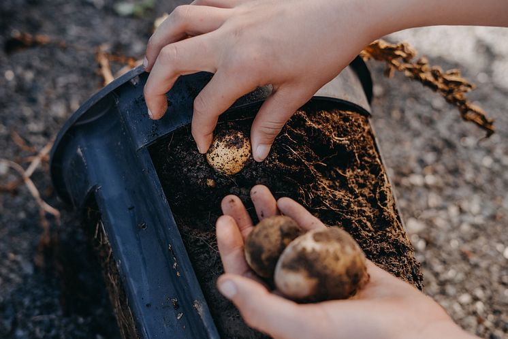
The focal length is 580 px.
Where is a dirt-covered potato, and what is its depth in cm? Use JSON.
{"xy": [321, 266], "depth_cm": 35.8}
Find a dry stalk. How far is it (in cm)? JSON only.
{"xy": [430, 79], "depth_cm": 52.3}
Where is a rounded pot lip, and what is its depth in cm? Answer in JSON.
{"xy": [248, 100], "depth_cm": 42.8}
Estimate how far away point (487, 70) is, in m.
0.697
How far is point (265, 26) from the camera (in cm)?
40.2
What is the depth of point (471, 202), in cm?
61.7
